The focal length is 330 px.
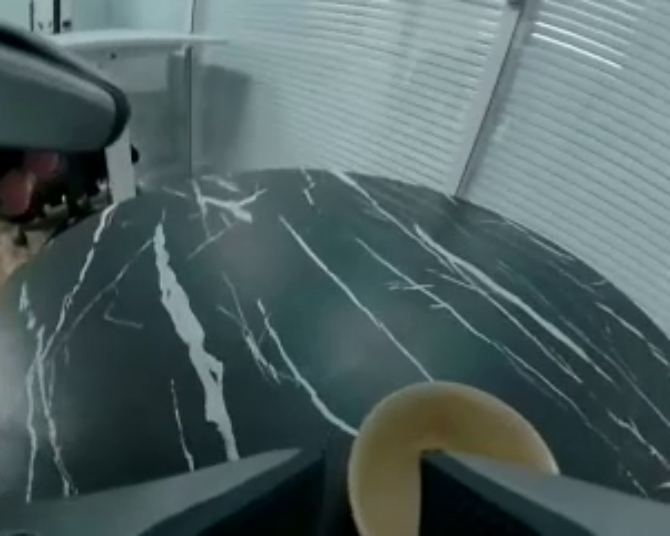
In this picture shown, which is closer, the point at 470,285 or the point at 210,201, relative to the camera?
the point at 470,285

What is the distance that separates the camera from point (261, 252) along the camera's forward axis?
13.58 inches

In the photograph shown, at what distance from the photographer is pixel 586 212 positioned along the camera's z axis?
0.518 meters

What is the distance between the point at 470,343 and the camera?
283 millimetres

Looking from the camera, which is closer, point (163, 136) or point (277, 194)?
point (277, 194)

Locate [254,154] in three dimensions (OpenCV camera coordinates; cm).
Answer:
(-26.9, -37.8, 109.2)

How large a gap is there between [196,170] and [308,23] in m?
0.854

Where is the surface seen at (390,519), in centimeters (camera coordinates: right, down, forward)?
(2.8, 13.5, 15.1)

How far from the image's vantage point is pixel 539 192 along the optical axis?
22.46 inches

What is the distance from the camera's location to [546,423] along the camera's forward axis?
8.64 inches

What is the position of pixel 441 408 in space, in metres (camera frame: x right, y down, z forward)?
(0.062, 0.082, 0.180)

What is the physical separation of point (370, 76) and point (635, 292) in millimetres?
716

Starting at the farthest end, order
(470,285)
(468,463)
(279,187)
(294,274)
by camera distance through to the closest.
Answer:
1. (279,187)
2. (470,285)
3. (294,274)
4. (468,463)

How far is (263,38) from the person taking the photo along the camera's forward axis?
0.894 m

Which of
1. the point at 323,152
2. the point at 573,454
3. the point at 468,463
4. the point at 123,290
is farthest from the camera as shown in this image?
the point at 323,152

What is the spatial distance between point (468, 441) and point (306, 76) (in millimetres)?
917

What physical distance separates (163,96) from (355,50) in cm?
101.8

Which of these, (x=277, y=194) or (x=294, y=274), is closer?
(x=294, y=274)

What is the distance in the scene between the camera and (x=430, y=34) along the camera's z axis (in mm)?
587

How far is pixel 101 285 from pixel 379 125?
66.2 cm

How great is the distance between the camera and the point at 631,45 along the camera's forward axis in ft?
1.223

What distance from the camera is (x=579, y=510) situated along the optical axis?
0.053 m

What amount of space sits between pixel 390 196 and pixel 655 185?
1.511 feet
